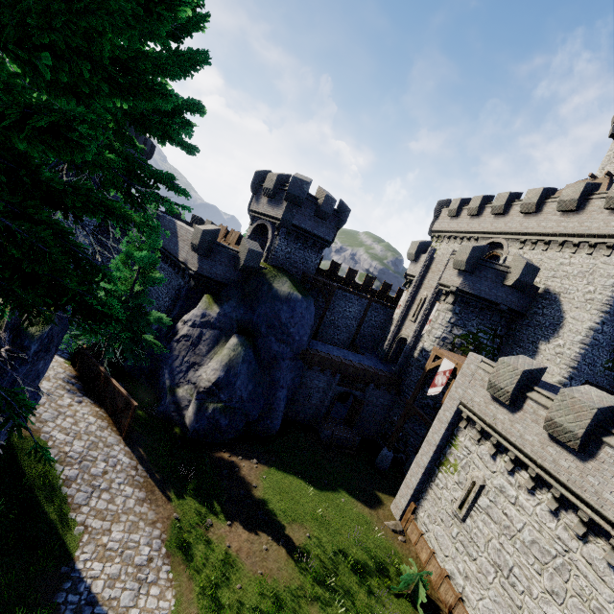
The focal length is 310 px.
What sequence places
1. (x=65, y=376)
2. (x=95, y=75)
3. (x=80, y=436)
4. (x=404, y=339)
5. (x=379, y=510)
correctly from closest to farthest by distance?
1. (x=95, y=75)
2. (x=80, y=436)
3. (x=65, y=376)
4. (x=379, y=510)
5. (x=404, y=339)

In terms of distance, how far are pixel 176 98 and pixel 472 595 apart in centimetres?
2027

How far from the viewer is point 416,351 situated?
2528cm

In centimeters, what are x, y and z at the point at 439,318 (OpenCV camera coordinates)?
(1039, 94, 2402)

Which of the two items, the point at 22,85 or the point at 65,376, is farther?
the point at 65,376

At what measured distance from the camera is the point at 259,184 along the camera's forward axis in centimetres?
2577

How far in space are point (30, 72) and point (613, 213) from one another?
2638cm

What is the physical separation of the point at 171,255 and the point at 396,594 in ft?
86.8

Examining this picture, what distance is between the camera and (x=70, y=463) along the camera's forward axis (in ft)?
41.1

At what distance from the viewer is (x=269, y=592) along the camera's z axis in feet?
39.2

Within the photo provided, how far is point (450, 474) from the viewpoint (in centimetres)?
1641

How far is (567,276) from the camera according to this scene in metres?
20.1

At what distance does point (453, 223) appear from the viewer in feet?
105

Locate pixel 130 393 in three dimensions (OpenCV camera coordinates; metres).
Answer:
(-11.32, 5.58, 19.73)

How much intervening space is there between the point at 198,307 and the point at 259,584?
1523cm

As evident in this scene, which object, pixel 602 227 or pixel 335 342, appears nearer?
pixel 602 227

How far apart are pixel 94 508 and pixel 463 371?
18232 millimetres

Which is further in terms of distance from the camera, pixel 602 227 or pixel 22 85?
pixel 602 227

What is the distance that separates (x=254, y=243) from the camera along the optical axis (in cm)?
2256

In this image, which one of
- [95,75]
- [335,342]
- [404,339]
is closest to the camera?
[95,75]

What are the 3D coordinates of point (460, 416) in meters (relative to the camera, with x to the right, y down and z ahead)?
(8.51, 6.07, 16.97)

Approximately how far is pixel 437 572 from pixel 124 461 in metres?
15.9

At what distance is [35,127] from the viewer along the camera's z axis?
290 cm
